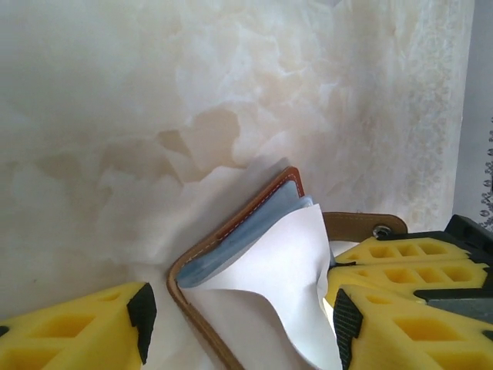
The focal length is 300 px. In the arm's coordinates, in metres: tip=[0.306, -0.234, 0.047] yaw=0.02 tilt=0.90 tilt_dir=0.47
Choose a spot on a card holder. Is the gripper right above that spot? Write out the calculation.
Card holder: pixel (344, 227)
Where the gripper would land: (204, 281)
Offset right in the image ≈ 0.101 m
Offset up in the image ≈ 0.003 m
Image right, in the arm's axes = (cos(yaw), sin(yaw)) = (cos(0.02), sin(0.02)) = (1.000, 0.020)
Image up, in the arm's axes = (-sin(yaw), cos(yaw)) = (-0.020, 1.000)
Move = offset right × image right + offset up × image up = 0.101 × (1.000, 0.020) + 0.003 × (-0.020, 1.000) = (0.101, 0.005) m
New position = tip + move = (0.306, -0.234) + (0.101, 0.005) = (0.407, -0.229) m
Length of the move = √(0.101² + 0.005²) = 0.101 m
Lined up (within 0.02 m)? 0.101 ≥ 0.02, so no
